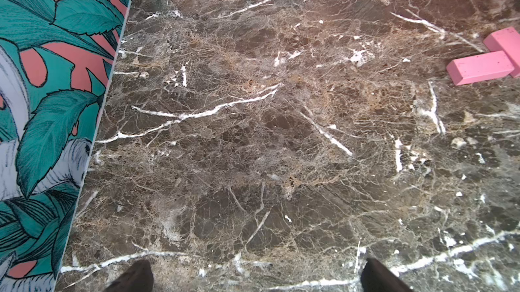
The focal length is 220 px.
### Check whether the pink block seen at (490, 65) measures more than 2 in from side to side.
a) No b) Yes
a

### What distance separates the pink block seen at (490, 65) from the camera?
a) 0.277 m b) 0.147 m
a

